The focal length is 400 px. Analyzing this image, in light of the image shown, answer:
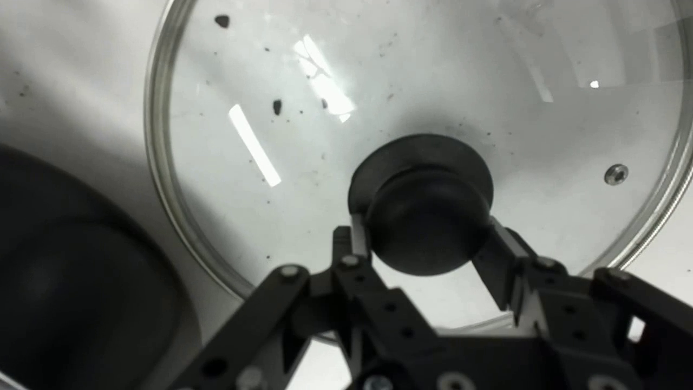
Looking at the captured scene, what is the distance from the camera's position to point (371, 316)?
0.10m

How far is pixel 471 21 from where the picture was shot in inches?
7.02

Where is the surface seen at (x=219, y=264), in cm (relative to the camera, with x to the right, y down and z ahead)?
(-7.8, 4.1, 24.0)

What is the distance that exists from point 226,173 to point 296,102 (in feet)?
0.18

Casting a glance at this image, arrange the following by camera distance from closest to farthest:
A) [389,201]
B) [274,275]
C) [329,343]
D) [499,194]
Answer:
[274,275] → [389,201] → [499,194] → [329,343]

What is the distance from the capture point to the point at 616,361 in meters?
0.08

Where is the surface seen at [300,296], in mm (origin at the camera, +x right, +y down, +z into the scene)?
(-13, 28, 111)

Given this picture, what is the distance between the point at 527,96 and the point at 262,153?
13.6 cm

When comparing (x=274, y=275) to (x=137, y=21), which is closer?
(x=274, y=275)

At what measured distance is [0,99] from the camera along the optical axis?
19.6cm

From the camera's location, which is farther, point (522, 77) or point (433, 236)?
point (522, 77)

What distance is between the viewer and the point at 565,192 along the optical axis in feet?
0.73

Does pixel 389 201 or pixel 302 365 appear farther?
pixel 302 365

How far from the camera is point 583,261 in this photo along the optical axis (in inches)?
9.62

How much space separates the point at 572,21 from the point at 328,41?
4.32 inches

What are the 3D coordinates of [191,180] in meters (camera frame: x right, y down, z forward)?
(-0.085, -0.009, 0.217)

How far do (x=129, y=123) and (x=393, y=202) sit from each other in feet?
0.47

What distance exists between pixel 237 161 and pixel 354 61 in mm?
80

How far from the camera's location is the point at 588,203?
0.23 m

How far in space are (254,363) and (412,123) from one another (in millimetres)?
147

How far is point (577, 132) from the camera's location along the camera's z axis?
0.671 feet

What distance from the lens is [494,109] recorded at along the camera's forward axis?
0.653ft

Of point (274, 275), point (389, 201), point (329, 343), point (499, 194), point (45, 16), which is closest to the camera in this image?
point (274, 275)
